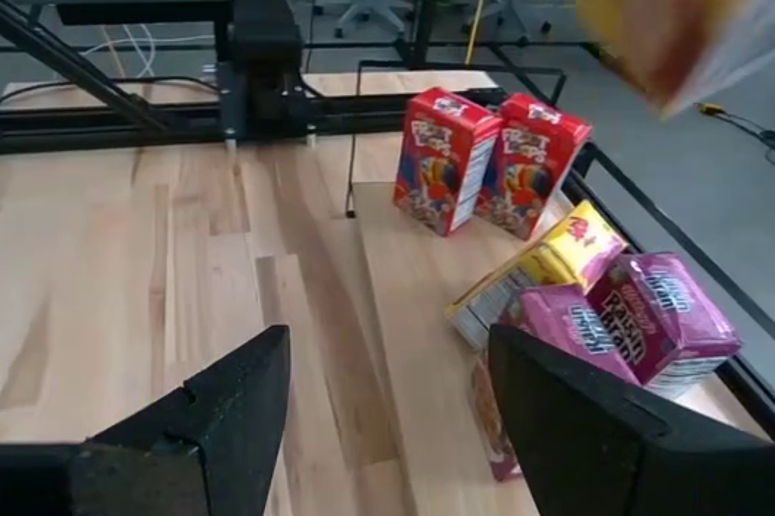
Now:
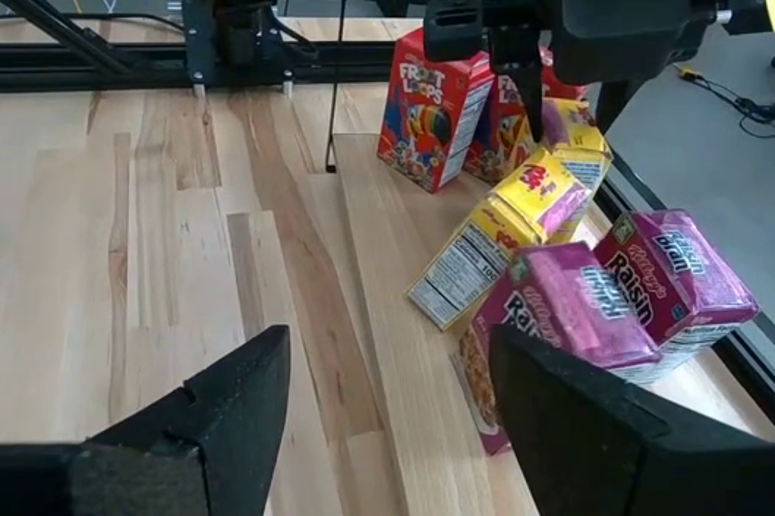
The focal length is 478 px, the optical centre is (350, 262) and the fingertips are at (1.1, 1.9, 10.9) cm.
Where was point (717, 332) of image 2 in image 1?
[705, 365]
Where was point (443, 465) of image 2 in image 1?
[453, 487]
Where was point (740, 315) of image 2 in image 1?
[725, 350]
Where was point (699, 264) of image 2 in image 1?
[684, 302]
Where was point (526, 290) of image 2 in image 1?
[522, 327]
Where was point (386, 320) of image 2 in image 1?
[401, 356]
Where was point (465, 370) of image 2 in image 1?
[476, 401]
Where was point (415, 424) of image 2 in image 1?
[428, 449]
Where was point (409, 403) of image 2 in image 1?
[423, 432]
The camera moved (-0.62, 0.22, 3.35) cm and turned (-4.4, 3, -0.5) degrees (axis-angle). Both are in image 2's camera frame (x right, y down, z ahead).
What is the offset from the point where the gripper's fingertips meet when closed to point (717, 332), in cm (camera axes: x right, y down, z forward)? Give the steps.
Same point in image 1: (705, 365)
Lens distortion: small
With the camera's turn undone = (705, 365) rotated by (4.4, -3, 0.5) degrees = (663, 327)
Shift in x = 663 - 717 = -54 px
Pixels from centre = 663 - 350 = 313 px
Depth = (focal length * move right - pixels from centre * move ahead) / shift = (478 * (-0.62) - 313 * 3.35) / (-54) = (-296.36 - 1048.55) / (-54) = -1344.91 / (-54) = 24.9 cm
Right of the camera ~ 19.3 cm
Down from the camera ~ 3.7 cm
From the fingertips = (right, down, depth) - fingertips = (19.3, 3.7, 24.9) - (1.1, 1.9, 10.9) = (18.2, 1.8, 14.0) cm
Between the fingers? no
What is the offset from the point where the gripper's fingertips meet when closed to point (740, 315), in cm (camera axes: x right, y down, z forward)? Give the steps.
Same point in image 1: (725, 350)
Lens distortion: small
With the camera's turn undone = (725, 350) rotated by (4.4, -3, 0.5) degrees = (682, 313)
Shift in x = 682 - 740 = -58 px
Pixels from centre = 682 - 350 = 332 px
Depth = (focal length * move right - pixels from centre * move ahead) / shift = (478 * (-0.62) - 332 * 3.35) / (-58) = (-296.36 - 1112.2) / (-58) = -1408.56 / (-58) = 24.3 cm
Right of the camera ~ 20.1 cm
Down from the camera ~ 2.8 cm
From the fingertips = (right, down, depth) - fingertips = (20.1, 2.8, 24.3) - (1.1, 1.9, 10.9) = (19.0, 0.9, 13.4) cm
Between the fingers? no
